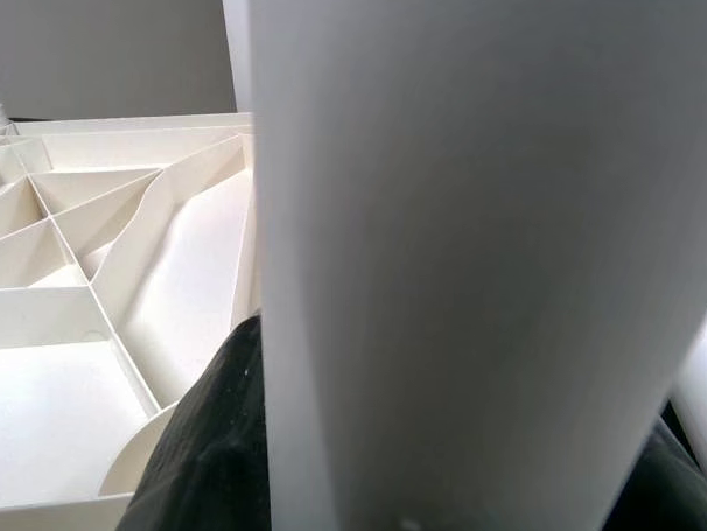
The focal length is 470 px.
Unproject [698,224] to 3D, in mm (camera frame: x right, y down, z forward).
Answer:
(39, -5, 53)

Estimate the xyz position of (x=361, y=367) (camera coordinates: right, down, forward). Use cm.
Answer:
(0.1, 1.3, 5.9)

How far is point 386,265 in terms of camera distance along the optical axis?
54 millimetres

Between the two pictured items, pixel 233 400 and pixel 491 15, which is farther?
pixel 233 400

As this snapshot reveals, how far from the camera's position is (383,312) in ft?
0.184

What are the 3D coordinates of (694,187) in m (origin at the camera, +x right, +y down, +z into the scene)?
(0.037, -0.008, 0.051)

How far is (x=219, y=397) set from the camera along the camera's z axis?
0.065 metres

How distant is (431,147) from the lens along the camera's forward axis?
0.049 m

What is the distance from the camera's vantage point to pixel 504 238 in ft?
0.168

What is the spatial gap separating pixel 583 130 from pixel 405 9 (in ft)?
0.071

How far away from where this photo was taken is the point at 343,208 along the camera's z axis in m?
0.054

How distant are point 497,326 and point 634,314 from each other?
17mm

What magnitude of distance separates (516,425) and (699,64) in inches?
1.75

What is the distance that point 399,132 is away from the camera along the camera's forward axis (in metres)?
0.049

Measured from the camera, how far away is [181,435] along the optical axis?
0.062 m

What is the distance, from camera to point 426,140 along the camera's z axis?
0.049 m

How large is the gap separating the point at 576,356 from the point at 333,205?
0.114 feet
